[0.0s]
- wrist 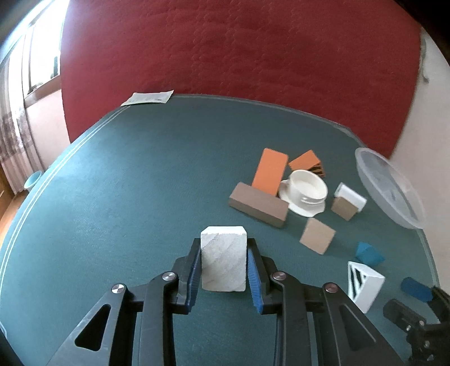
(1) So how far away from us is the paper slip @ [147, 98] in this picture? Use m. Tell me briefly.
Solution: About 0.403m from the camera.
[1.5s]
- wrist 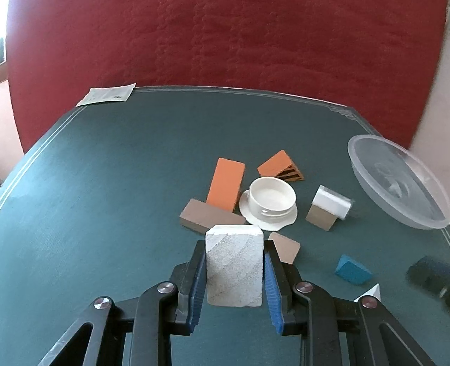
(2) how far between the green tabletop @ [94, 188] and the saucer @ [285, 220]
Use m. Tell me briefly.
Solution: Looks like 0.218m.
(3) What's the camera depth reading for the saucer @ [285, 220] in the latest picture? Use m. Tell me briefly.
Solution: 0.209m or so.
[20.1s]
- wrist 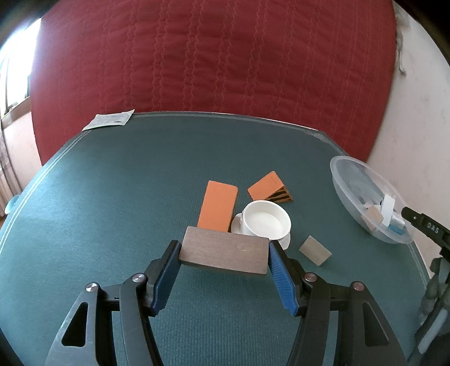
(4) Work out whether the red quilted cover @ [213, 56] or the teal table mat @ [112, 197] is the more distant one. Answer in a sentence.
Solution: The more distant is the red quilted cover.
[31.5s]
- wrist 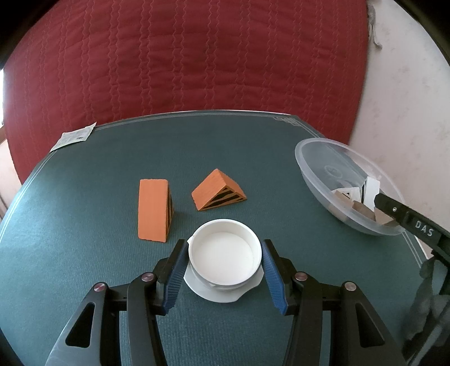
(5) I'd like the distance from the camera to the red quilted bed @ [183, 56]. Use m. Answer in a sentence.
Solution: The depth is 0.366m.
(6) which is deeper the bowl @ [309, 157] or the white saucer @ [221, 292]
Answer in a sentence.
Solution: The farther one is the bowl.
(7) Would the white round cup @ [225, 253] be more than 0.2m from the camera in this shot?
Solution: No
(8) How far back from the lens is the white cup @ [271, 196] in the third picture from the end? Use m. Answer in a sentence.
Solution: It's roughly 0.219m from the lens.
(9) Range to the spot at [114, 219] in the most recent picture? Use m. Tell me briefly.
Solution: Looks like 0.162m.
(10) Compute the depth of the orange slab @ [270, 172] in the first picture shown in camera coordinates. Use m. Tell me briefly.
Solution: Estimated at 0.180m.
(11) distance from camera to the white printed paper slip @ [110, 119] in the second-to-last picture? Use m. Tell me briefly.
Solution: Roughly 0.368m from the viewpoint.
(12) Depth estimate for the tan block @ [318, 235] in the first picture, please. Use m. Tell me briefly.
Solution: Roughly 0.143m from the viewpoint.
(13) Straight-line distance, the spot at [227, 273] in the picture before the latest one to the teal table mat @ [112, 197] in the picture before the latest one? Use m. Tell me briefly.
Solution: 0.167m
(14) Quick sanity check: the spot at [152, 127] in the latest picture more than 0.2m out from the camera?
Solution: Yes
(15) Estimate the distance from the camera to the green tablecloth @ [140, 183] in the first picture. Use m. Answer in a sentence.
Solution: The depth is 0.177m.
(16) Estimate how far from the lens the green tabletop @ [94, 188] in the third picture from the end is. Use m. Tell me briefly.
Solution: Close to 0.225m.
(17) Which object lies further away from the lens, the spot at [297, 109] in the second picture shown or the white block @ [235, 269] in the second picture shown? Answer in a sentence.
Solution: The spot at [297, 109] in the second picture shown is more distant.
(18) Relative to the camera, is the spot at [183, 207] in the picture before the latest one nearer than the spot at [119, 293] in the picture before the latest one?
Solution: No
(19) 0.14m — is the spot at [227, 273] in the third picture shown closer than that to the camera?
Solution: Yes
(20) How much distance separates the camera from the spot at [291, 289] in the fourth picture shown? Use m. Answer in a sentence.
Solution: It's roughly 0.071m from the lens.
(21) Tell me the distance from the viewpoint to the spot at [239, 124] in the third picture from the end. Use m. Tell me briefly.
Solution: Somewhere near 0.373m.
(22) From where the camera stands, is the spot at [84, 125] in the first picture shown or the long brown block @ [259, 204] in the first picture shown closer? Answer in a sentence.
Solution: The long brown block @ [259, 204] in the first picture shown is closer.
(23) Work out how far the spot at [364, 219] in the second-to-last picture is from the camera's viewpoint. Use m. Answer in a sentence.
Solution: That's 0.174m.
